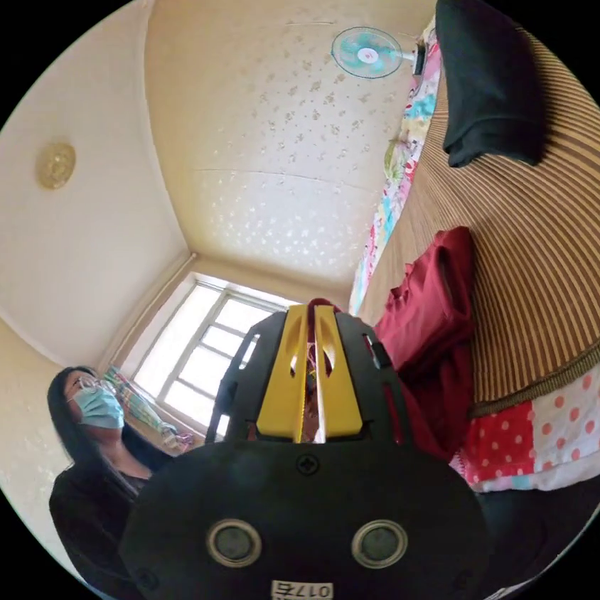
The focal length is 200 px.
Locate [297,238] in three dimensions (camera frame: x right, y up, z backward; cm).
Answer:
(-3.1, 69.1, -216.4)

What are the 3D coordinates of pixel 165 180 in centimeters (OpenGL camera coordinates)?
(-177.4, 159.3, -199.0)

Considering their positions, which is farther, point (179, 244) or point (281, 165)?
point (179, 244)

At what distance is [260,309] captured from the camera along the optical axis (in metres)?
2.84

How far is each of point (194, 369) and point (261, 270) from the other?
1669 mm

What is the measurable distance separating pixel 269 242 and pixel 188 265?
158.0 centimetres

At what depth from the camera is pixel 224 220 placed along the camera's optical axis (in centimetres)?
229.2

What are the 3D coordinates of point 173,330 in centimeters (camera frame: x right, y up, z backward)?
(-197.4, -44.6, -270.5)

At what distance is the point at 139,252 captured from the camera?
2.17m

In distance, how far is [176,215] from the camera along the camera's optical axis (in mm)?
2451

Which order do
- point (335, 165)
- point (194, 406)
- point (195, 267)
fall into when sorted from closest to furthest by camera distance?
point (335, 165)
point (194, 406)
point (195, 267)

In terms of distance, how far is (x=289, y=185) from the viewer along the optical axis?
5.622 ft

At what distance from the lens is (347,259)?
2.14 metres

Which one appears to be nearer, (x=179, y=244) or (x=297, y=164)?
(x=297, y=164)

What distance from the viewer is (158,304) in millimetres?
2565

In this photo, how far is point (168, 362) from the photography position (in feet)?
7.96

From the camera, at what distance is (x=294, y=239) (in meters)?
2.18

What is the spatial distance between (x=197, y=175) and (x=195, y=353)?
89.34 inches

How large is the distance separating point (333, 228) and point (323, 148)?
78.4 centimetres

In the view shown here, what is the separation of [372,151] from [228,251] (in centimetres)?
221.4

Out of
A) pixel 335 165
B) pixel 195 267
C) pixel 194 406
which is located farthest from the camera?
pixel 195 267

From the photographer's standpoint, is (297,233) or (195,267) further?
(195,267)

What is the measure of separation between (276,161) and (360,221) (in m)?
0.96
